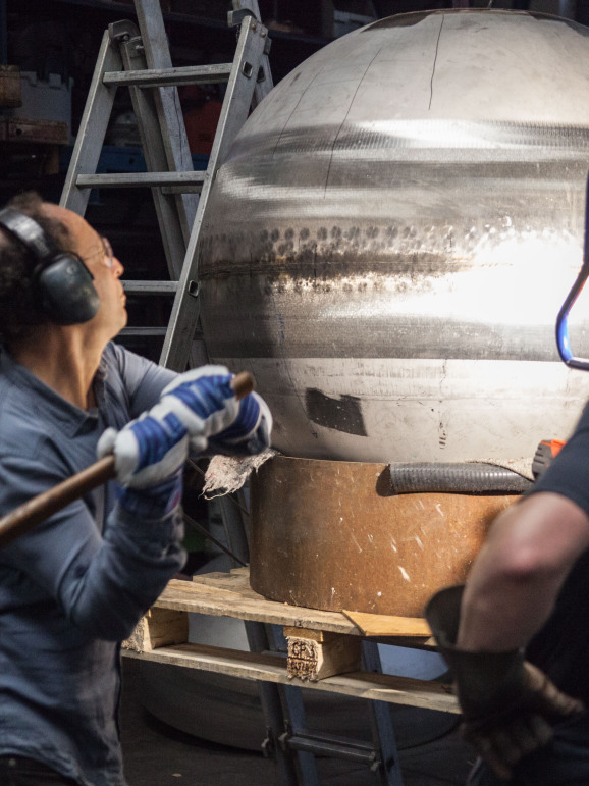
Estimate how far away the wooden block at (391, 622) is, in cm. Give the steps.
Endpoints: (352, 622), (430, 630)
True span ≈ 18.3 cm
Span in pixels = √((430 − 352)² + (630 − 622)²) = 78 px
Focal length ≈ 1170 px
Distance from the camera = focal length × true span / span in pixels = 1170 × 18.3 / 78 = 274.5 cm
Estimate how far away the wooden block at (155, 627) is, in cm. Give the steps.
Endpoints: (122, 643), (188, 627)
True span ≈ 18.4 cm
Span in pixels = √((188 − 122)² + (643 − 627)²) = 68 px
Distance from the camera = focal length × true span / span in pixels = 1170 × 18.4 / 68 = 316.6 cm
